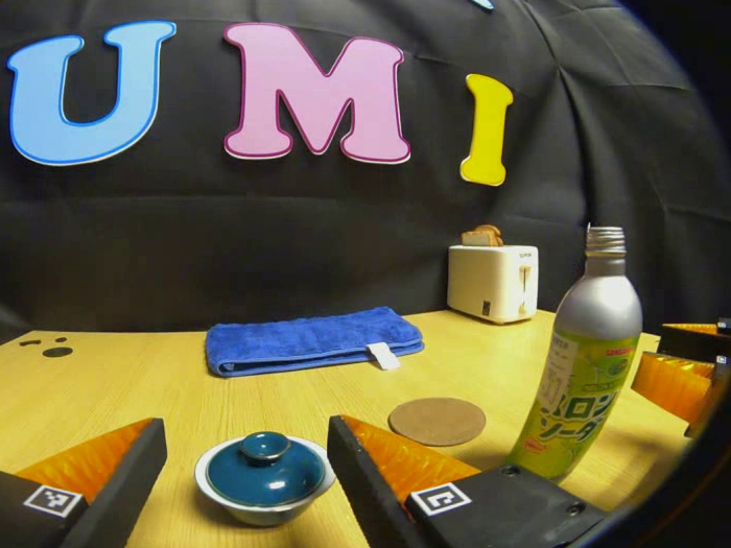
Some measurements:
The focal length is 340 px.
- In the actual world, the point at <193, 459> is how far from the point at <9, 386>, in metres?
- Close to 0.302 metres.
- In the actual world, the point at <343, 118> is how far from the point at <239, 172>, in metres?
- Close to 0.234 metres.
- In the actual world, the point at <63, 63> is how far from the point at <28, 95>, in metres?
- Close to 0.095 metres.
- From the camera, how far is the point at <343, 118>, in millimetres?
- I'd say 580 millimetres.
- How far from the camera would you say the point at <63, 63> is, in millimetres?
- The point at <63, 63> sits about 290 millimetres away.
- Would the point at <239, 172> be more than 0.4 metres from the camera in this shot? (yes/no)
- Yes.
